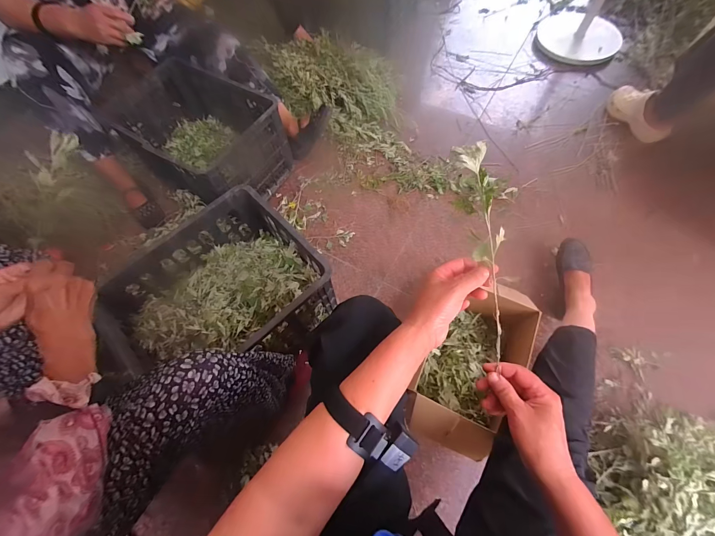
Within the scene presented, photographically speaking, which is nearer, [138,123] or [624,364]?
[624,364]

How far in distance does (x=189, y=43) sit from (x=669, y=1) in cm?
184.6

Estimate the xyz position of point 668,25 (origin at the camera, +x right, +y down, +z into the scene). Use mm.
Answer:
(1257, -981, 1216)

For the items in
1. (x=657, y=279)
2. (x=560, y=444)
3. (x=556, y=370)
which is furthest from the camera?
(x=657, y=279)

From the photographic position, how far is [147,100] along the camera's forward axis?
3.160 ft

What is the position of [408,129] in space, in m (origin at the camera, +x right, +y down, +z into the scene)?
(0.187, -0.512, 1.110)

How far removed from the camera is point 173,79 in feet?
3.295

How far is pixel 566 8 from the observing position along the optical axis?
53.82 inches

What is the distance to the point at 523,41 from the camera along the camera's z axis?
1299 mm

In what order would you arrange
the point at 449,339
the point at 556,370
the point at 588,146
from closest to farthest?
the point at 556,370
the point at 449,339
the point at 588,146

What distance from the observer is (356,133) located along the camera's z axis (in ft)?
3.690

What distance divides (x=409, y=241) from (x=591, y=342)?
1.706ft

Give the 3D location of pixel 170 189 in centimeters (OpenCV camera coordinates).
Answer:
(-64.4, -26.9, 103.5)

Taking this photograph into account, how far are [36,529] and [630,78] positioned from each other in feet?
6.278

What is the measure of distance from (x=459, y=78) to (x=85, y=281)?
1412 mm

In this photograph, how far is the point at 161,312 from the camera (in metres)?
0.708

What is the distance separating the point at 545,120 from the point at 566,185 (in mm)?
297

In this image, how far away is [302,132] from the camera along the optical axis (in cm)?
104.1

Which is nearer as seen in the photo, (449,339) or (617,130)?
(449,339)

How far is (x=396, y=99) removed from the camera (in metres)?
1.192

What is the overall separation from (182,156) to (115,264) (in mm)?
411

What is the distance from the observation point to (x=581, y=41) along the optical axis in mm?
1212

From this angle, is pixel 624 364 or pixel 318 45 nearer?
pixel 624 364
